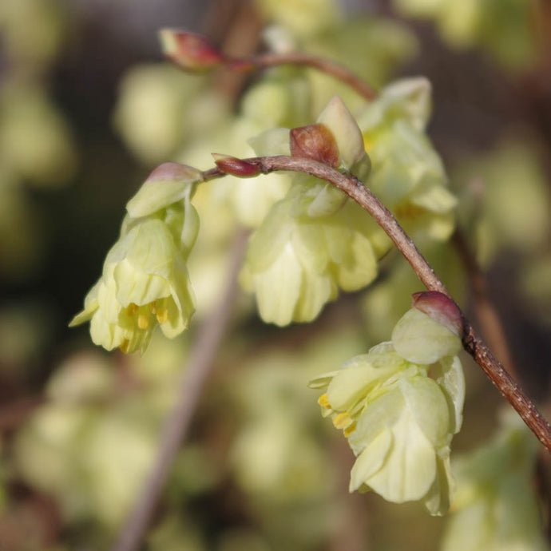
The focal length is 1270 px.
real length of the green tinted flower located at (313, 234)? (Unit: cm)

2.0 centimetres

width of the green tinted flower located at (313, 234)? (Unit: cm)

1.1 centimetres

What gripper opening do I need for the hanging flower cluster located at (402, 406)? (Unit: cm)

1.2 centimetres

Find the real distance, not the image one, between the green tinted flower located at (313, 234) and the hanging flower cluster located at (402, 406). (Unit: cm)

1.9 centimetres

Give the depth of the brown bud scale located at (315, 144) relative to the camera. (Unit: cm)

10.4 centimetres

